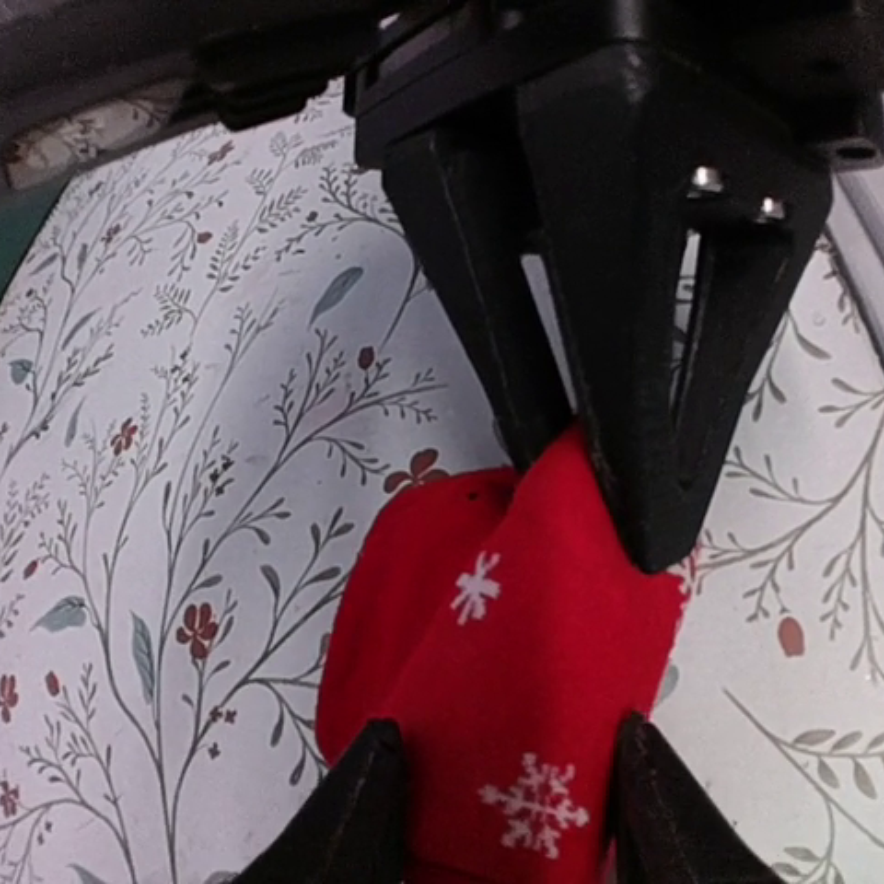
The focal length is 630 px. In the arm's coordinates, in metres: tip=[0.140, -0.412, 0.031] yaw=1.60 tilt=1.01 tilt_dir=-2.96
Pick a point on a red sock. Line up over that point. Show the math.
Red sock: pixel (500, 627)
Going straight down, the gripper lands at: (510, 750)
Error right in the picture ≈ 0.003 m
Error up in the picture ≈ 0.018 m
Picture right, in the arm's axes = (cos(yaw), sin(yaw)) = (cos(1.60), sin(1.60)) = (-0.029, 1.000)
Picture up, in the arm's axes = (-sin(yaw), cos(yaw)) = (-1.000, -0.029)
Move = error right * picture right + error up * picture up = 0.003 * (-0.029, 1.000) + 0.018 * (-1.000, -0.029) = (-0.018, 0.002) m
New position = tip + move = (0.140, -0.412) + (-0.018, 0.002) = (0.122, -0.410) m
Distance to move = sqrt((-0.018)^2 + 0.002^2) = 0.018 m
Already lined up (within 0.02 m)? 0.018 < 0.02, so yes
